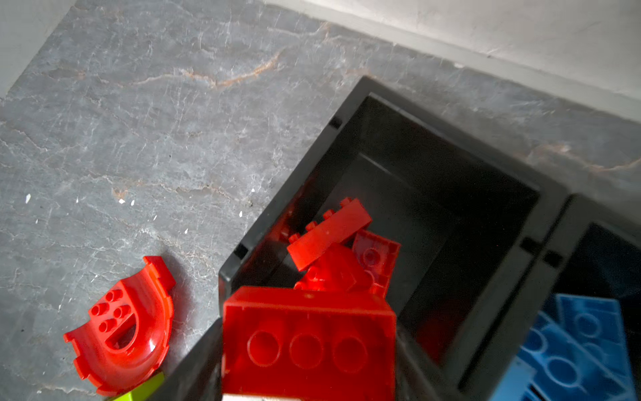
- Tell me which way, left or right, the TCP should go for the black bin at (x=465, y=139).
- Right for the black bin at (x=465, y=139).
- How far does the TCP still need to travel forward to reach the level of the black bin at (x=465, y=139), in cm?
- 5.8cm along the approach axis.
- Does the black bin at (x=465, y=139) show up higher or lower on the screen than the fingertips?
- The black bin at (x=465, y=139) is higher in the image.
